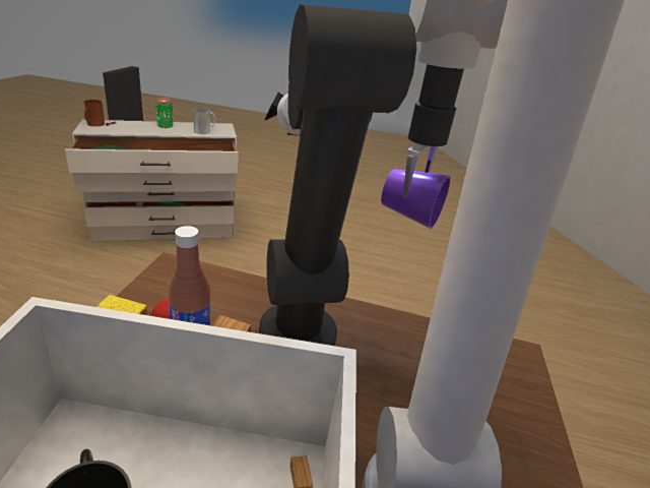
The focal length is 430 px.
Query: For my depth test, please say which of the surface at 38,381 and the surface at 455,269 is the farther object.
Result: the surface at 38,381
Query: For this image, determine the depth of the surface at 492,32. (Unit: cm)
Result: approx. 52.9 cm
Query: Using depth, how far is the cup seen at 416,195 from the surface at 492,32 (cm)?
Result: approx. 22.0 cm
